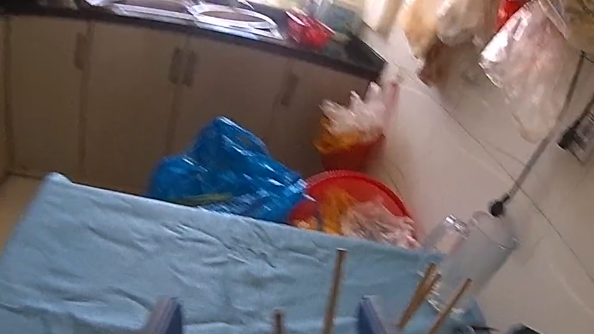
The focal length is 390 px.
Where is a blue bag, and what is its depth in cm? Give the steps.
Pixel: (227, 172)
Edge pixels: (176, 155), (304, 183)
Size in pixels = sqrt((304 - 176)^2 + (183 - 155)^2) = 131 px
Physical size ≈ 29.6 cm
Depth = focal length * physical size / size in pixels = 390 * 29.6 / 131 = 88.1 cm
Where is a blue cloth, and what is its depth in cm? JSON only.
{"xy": [87, 260], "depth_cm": 42.0}
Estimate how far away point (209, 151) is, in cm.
91.8
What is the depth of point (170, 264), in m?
0.461
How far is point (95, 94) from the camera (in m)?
1.296
